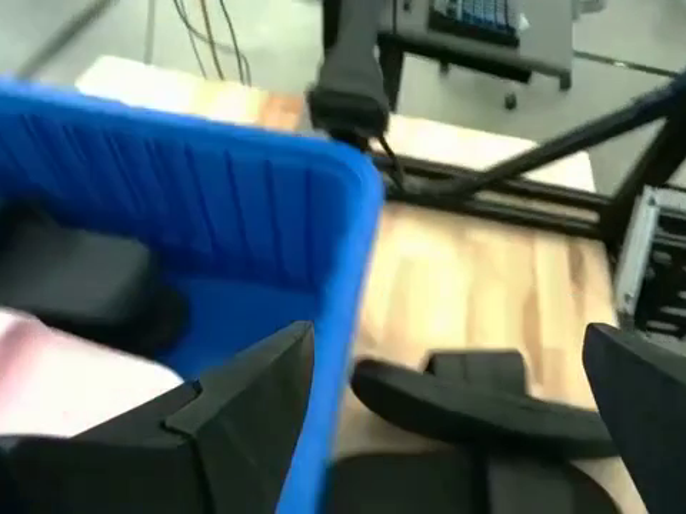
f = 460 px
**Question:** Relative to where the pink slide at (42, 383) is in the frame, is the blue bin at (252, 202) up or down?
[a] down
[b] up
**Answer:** b

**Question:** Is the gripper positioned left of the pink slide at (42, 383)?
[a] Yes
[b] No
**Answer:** b

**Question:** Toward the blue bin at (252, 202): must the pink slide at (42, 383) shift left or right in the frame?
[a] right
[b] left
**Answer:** a

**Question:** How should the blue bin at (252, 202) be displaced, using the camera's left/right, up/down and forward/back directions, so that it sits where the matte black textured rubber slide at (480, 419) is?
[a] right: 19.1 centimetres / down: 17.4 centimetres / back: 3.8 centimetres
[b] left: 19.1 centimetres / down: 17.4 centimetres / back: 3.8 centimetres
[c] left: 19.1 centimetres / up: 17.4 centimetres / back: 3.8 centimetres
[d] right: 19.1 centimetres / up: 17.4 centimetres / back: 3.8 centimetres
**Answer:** a

